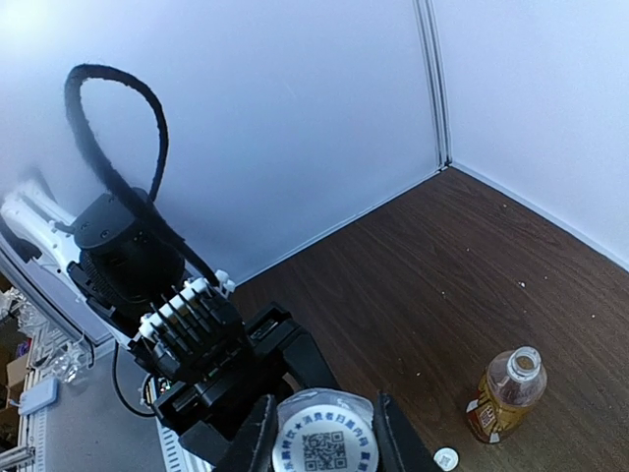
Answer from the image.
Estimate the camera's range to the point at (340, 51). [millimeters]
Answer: 584mm
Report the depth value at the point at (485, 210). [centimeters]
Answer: 64cm
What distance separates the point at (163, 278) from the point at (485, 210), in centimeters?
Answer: 63cm
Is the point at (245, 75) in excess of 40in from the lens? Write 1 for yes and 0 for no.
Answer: 0
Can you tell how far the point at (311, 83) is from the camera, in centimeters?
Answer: 59cm
